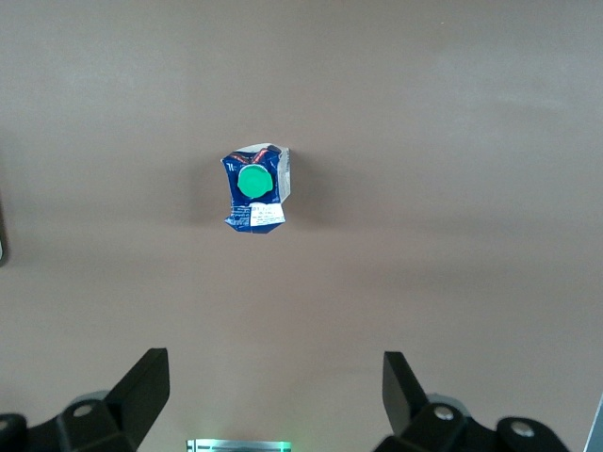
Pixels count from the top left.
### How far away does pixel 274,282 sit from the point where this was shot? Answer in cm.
60.0

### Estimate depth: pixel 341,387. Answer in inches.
25.8

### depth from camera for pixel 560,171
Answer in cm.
56.3

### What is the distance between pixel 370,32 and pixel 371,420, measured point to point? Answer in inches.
25.8

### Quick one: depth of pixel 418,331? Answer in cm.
62.9

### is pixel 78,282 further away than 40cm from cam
Yes

